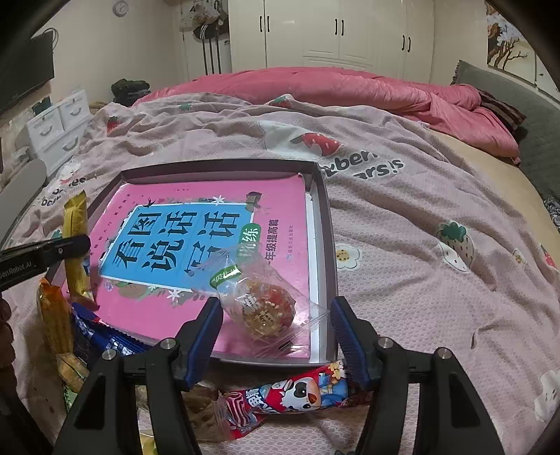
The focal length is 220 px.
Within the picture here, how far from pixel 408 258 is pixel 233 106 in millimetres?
537

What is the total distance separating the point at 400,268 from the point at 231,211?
0.184m

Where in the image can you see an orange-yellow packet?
[53,315]

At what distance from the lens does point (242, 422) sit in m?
0.094

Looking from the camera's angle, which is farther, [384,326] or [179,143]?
[179,143]

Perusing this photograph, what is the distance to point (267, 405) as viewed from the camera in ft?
0.293

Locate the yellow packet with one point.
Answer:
(75, 217)

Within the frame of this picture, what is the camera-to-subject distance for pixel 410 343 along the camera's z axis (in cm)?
12.2

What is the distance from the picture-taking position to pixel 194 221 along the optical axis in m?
0.222

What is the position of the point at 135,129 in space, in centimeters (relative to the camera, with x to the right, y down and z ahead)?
(-37.7, -30.6, 41.7)

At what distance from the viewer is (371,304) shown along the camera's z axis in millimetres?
155

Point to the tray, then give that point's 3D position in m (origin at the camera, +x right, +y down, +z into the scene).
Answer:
(326, 245), at (0.041, 0.001, 0.179)

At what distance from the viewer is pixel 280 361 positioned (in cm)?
12.3

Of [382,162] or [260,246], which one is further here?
[382,162]

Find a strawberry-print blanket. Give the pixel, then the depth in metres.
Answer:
[420,210], 0.205 metres

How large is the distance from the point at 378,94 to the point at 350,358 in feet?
2.564

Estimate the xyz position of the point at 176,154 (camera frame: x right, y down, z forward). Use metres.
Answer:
(-0.181, -0.161, 0.329)

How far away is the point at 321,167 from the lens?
0.950 ft

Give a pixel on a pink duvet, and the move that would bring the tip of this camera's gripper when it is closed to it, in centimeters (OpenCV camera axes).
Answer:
(350,88), offset (23.1, -53.6, 39.2)

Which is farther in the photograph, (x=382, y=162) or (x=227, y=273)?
(x=382, y=162)

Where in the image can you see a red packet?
(291, 392)

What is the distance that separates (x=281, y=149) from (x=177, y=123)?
0.276 m

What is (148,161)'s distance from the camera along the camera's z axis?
325 millimetres
